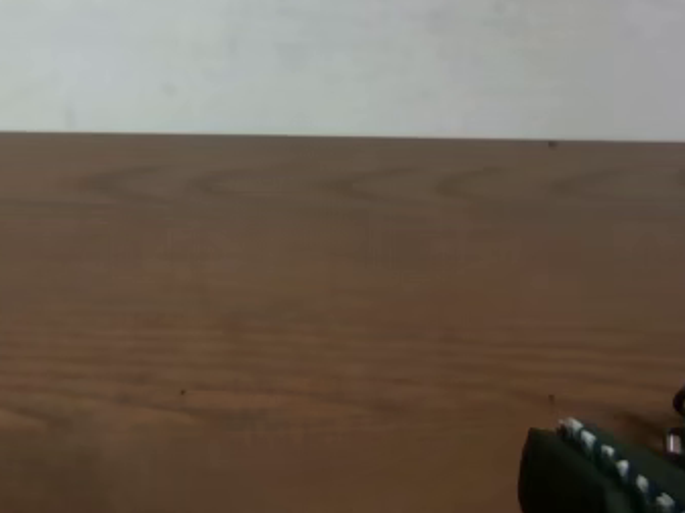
Which is the far one, the spot at (206,210) or the spot at (92,131)?
The spot at (92,131) is more distant.
The spot at (153,379) — depth in meters? Round it.
The spot at (153,379) sits about 0.34 meters away.
How far would I have to move to get from the spot at (23,58) to the spot at (580,241) in a straight line in meters? Round it.
About 0.47 meters, straight-line.
Okay, the spot at (580,241) versus the spot at (484,60): which one's closer to the camera?
The spot at (580,241) is nearer the lens.
For the spot at (23,58) and the spot at (70,481), whose distance to the camera is larger?
The spot at (23,58) is deeper.
Could you work out the distance between the spot at (206,210) and the spot at (92,131) in meters? Round it.
I'd say 0.17 meters.
Between the spot at (153,379) and the spot at (70,481), what's the distance in meters? Round it.
I get 0.07 meters.
